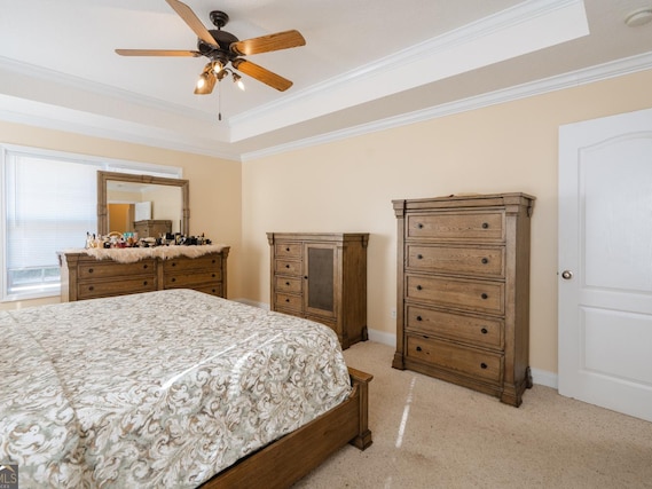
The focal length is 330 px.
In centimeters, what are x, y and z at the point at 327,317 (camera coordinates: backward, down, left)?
(-366, 82, 0)

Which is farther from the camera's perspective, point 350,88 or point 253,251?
point 253,251

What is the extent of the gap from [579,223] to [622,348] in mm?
931

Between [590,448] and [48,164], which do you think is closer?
[590,448]

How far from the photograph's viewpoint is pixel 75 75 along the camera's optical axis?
122 inches

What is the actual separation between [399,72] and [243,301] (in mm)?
4030

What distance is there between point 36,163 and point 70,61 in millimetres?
1305

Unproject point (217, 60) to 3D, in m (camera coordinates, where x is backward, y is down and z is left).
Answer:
(-2.28, -1.31, 0.78)

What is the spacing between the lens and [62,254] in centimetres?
325

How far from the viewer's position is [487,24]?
2425 millimetres

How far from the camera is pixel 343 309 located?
3532 millimetres

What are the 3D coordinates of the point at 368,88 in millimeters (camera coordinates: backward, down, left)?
(-3142, -1494, -399)

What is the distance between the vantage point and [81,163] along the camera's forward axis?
12.3 feet

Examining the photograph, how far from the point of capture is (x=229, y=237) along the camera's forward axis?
206 inches

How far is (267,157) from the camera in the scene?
5.00 metres

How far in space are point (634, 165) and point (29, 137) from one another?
18.0ft

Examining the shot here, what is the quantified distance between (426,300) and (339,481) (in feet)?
5.42

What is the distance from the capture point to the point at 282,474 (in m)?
1.49

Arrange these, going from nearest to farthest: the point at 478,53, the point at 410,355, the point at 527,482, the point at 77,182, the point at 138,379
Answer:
the point at 138,379 → the point at 527,482 → the point at 478,53 → the point at 410,355 → the point at 77,182

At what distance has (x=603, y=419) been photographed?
2311 mm

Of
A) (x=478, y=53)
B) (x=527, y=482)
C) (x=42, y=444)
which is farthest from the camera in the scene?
(x=478, y=53)

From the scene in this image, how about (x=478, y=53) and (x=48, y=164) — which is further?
(x=48, y=164)

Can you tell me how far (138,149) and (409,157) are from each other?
3.45 m
